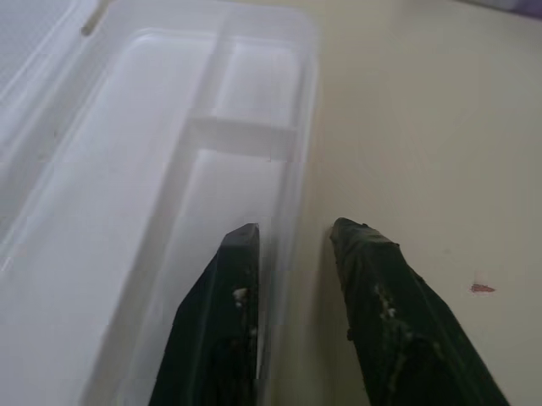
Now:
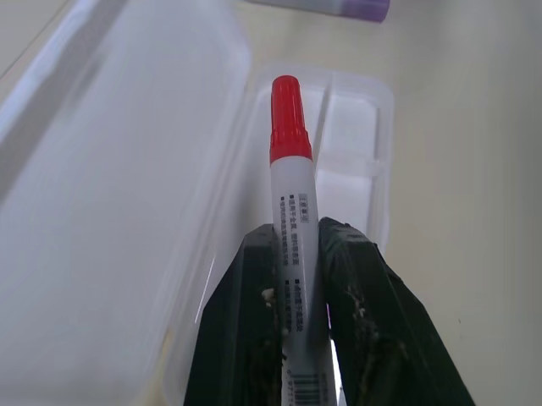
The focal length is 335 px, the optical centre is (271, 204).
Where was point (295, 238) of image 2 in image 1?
moved
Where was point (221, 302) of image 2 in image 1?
on the gripper
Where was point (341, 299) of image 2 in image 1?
on the gripper
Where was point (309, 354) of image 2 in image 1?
moved
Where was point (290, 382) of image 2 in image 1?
moved
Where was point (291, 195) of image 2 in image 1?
moved
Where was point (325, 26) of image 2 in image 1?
[474, 26]
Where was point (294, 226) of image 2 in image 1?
moved
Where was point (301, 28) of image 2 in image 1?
[436, 24]
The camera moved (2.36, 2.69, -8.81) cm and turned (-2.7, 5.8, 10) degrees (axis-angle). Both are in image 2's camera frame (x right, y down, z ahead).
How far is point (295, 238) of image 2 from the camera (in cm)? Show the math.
In image 1: it moved, so can't triangulate
Depth ≈ 8.7 cm
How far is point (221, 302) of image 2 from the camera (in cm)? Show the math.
In image 1: it moves with the camera, so can't triangulate
Depth ≈ 6.7 cm
